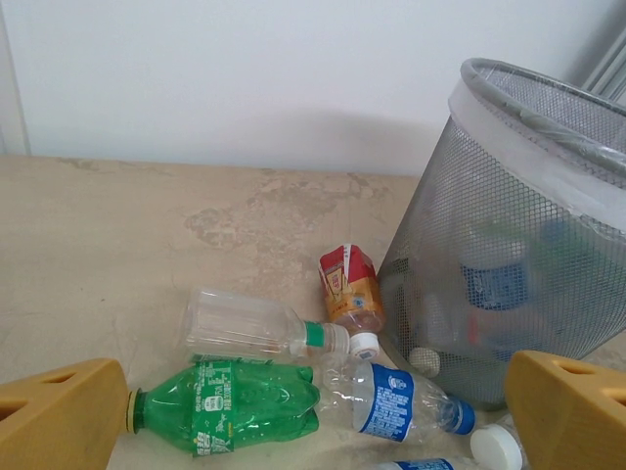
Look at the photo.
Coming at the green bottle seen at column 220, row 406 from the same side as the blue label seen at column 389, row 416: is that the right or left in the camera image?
right
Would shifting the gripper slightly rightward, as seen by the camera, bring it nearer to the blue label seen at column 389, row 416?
yes
